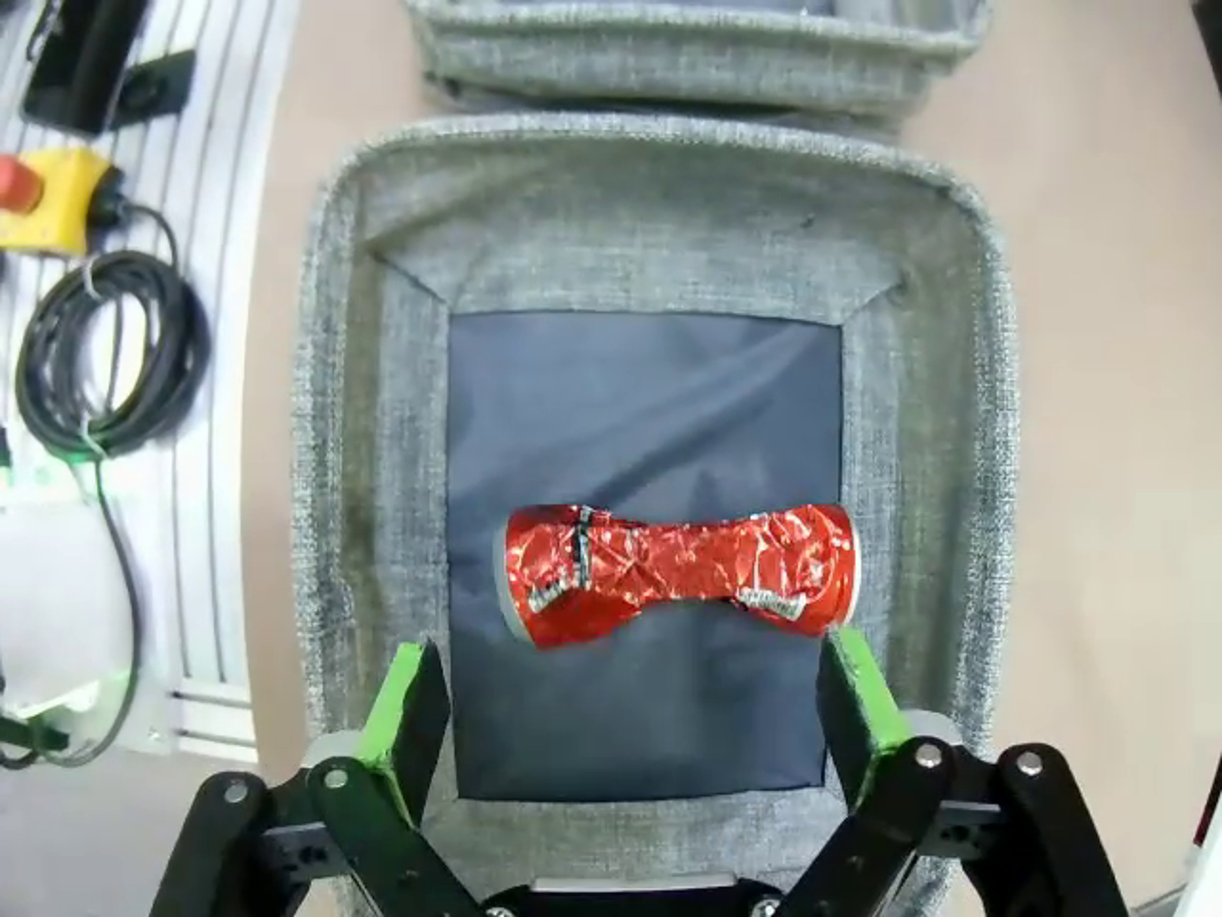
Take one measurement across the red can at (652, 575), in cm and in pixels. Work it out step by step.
Actual size ~ 12.4 cm
Edges: (505, 577), (858, 574)
Apparent size = sqrt((858 - 505)**2 + (577 - 574)**2) = 353 px
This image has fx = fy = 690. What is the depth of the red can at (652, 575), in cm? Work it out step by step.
Distance = focal length * actual size / apparent size = 690 * 12.4 / 353 = 24.2 cm
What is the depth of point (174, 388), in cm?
38.5
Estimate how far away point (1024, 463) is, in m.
0.30
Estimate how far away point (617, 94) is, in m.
0.23
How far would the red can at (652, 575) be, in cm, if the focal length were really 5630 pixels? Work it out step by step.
Distance = focal length * actual size / apparent size = 5630 * 12.4 / 353 = 197.8 cm
